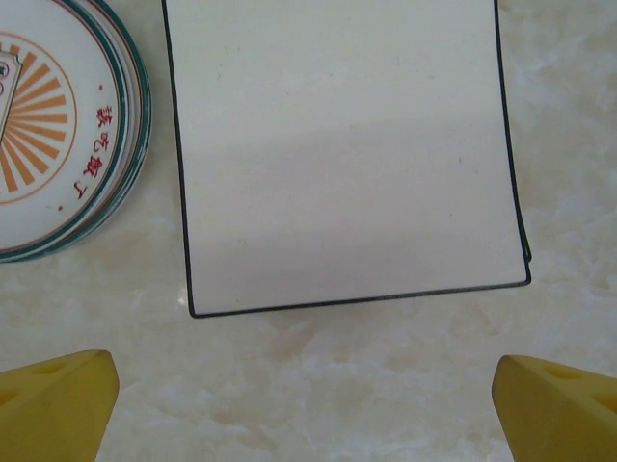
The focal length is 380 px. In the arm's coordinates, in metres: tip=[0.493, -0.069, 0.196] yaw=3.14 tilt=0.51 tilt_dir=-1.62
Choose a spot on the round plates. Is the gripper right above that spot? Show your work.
Round plates: at (48, 134)
Spot straight below the gripper: (297, 295)
Offset right in the image ≈ -0.163 m
Offset up in the image ≈ 0.106 m
Image right, in the arm's axes = (cos(yaw), sin(yaw)) = (cos(3.14), sin(3.14)) = (-1.000, 0.002)
Image up, in the arm's axes = (-sin(yaw), cos(yaw)) = (-0.002, -1.000)
Move = offset right · image right + offset up · image up = -0.163 · (-1.000, 0.002) + 0.106 · (-0.002, -1.000) = (0.163, -0.106) m
Target = tip + move = (0.493, -0.069) + (0.163, -0.106) = (0.656, -0.175) m
Distance to move = √(0.163² + (-0.106)²) = 0.194 m
Lined up (within 0.02 m)? 0.194 ≥ 0.02, so no
